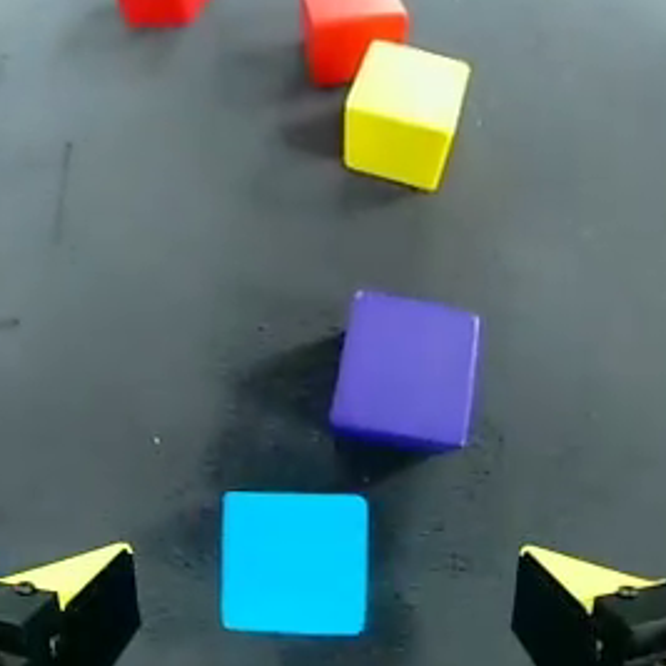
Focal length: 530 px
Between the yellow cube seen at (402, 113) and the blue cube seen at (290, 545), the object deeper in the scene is the yellow cube.
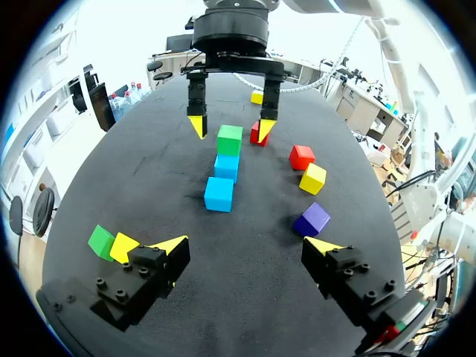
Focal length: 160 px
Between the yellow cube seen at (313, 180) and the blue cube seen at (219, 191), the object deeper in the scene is the yellow cube.
